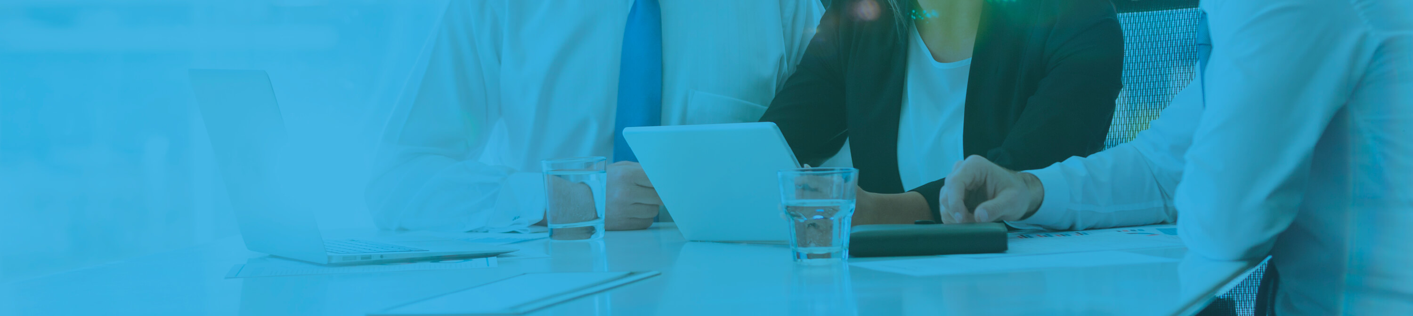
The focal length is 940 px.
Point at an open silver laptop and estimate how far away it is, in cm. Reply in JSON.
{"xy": [260, 188], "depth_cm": 101.0}
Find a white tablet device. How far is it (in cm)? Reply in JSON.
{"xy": [717, 178], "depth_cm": 121.2}
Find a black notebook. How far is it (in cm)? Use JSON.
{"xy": [926, 239], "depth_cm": 107.7}
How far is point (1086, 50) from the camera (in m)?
1.676
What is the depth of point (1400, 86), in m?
0.897
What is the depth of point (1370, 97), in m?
0.921
